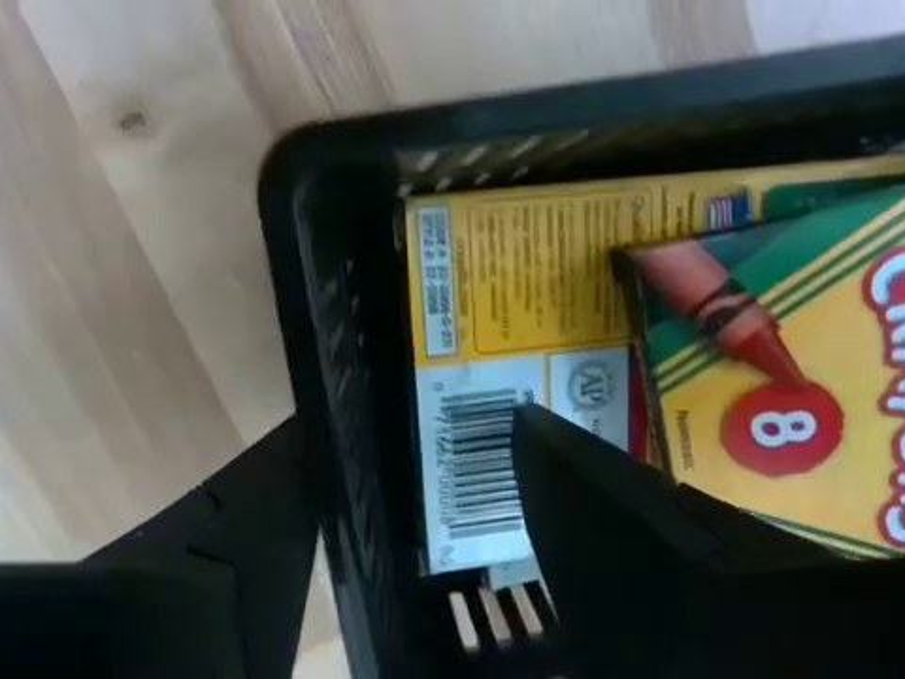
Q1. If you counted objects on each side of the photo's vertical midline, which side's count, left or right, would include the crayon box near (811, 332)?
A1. Right.

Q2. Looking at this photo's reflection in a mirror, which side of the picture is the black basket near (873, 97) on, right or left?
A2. Left.

